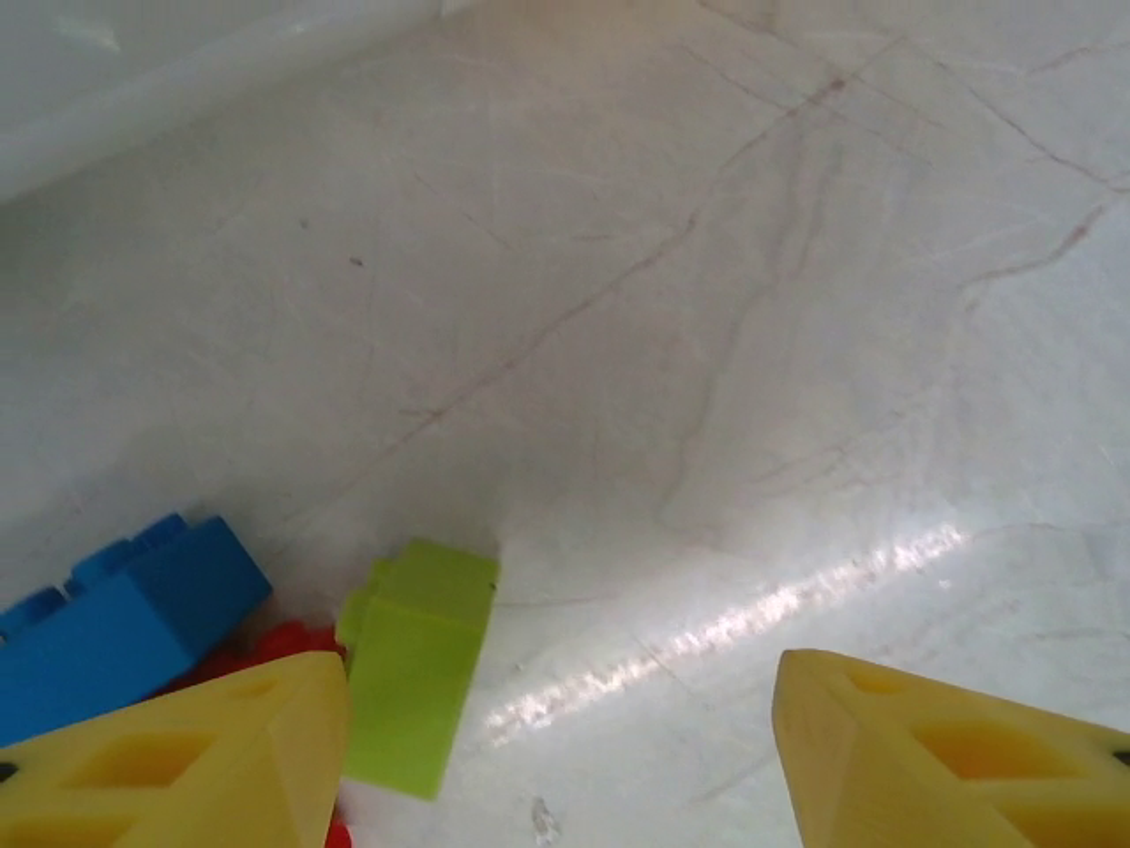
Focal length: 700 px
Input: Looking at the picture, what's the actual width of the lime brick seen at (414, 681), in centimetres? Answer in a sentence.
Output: To fit around the lime brick seen at (414, 681), the fingers should spread 2.2 centimetres.
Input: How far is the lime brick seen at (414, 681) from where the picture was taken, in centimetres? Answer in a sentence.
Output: The image puts the lime brick seen at (414, 681) at a depth of 11.0 centimetres.
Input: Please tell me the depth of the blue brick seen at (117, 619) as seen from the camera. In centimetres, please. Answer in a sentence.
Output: Looking through the camera, the blue brick seen at (117, 619) is about 10.8 centimetres away.
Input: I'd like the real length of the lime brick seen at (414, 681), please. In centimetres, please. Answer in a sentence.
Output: The span of the lime brick seen at (414, 681) along its longest direction is 4.3 centimetres.
